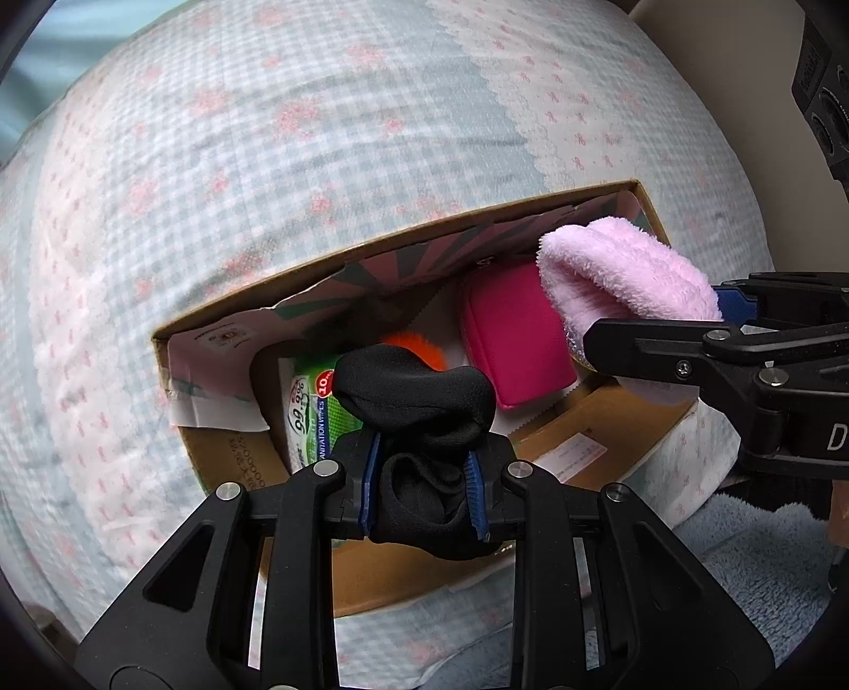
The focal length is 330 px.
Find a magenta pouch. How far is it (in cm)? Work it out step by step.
Location: (512, 345)
Edge pixels: (488, 267), (537, 399)
Size in the image = √((537 − 488)² + (399 − 267)²) = 141 px
Real size ≈ 9.6 cm
Depth = focal length × real size ÷ size in the image = 330 × 9.6 ÷ 141 = 22.5 cm
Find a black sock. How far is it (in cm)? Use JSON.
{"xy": [414, 393], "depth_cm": 9.0}
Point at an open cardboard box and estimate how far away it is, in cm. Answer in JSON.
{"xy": [223, 324], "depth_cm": 14.2}
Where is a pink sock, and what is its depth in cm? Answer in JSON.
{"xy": [626, 282], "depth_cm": 8.7}
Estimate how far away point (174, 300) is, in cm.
20.7
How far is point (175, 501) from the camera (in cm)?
19.0
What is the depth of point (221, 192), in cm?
22.1
